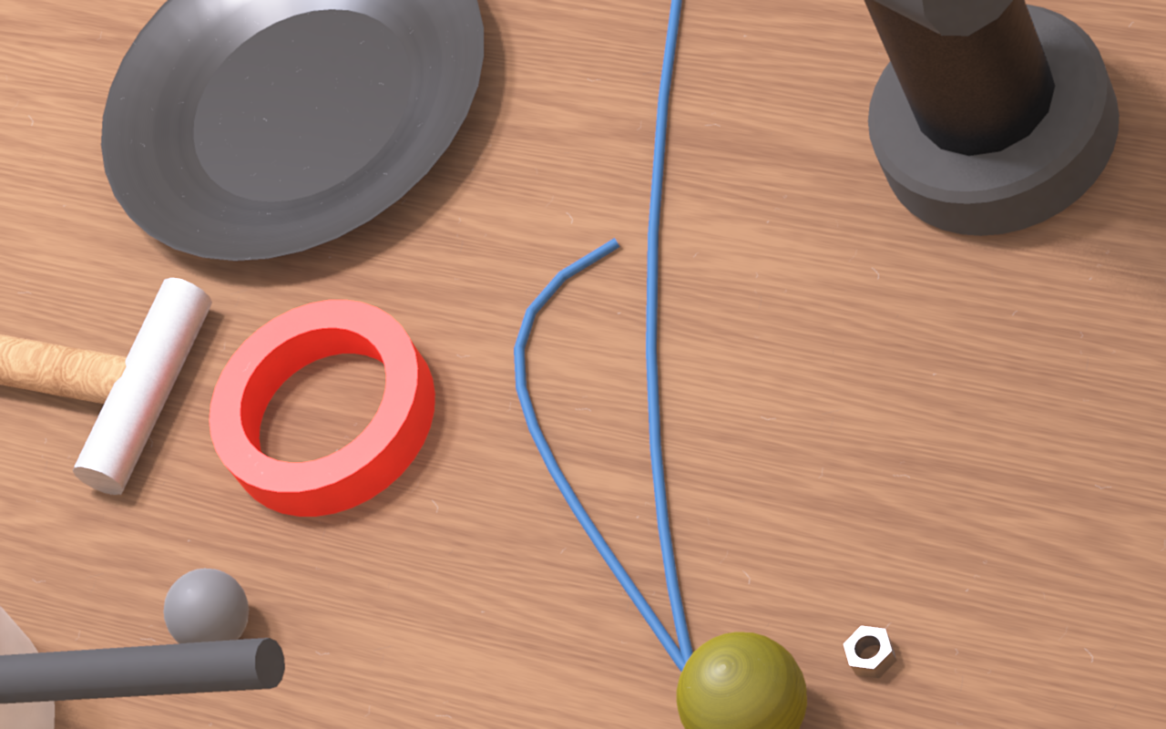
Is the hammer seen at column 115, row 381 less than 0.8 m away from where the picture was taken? nope
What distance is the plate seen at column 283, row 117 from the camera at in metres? Looks like 1.89 m.
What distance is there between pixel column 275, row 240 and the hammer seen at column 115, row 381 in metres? roughly 0.11 m
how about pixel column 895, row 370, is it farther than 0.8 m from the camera yep
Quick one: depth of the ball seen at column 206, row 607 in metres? The depth is 1.70 m.
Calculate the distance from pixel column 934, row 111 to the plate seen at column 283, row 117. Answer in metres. Roughly 0.38 m.
